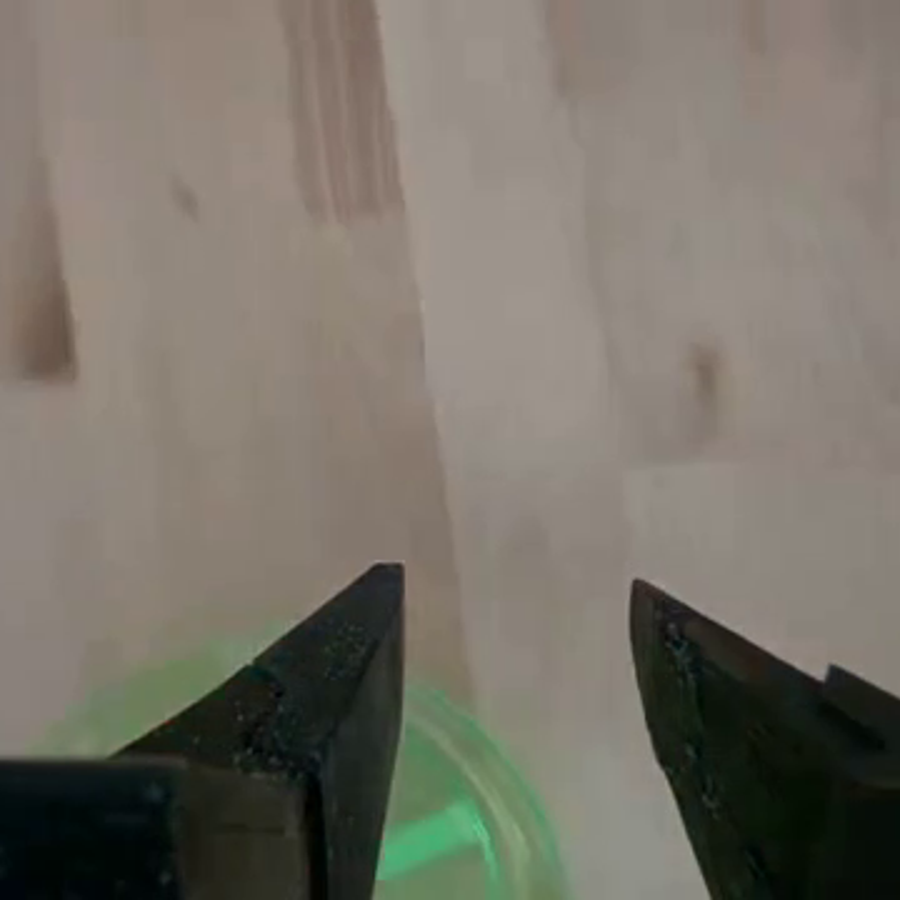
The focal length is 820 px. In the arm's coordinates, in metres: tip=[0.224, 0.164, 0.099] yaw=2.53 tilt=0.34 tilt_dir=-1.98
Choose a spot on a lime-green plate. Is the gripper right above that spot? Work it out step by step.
Lime-green plate: pixel (463, 776)
Spot straight below the gripper: (496, 509)
Error right in the picture ≈ -0.009 m
Error up in the picture ≈ -0.075 m
Picture right, in the arm's axes = (cos(yaw), sin(yaw)) = (cos(2.53), sin(2.53)) = (-0.819, 0.574)
Picture up, in the arm's axes = (-sin(yaw), cos(yaw)) = (-0.574, -0.819)
Move = error right × picture right + error up × picture up = -0.009 × (-0.819, 0.574) + (-0.075) × (-0.574, -0.819) = (0.050, 0.056) m
Goal = tip + move = (0.224, 0.164) + (0.050, 0.056) = (0.274, 0.220) m
Distance to move = √(0.050² + 0.056²) = 0.075 m
Lined up (within 0.02 m)? 0.075 ≥ 0.02, so no
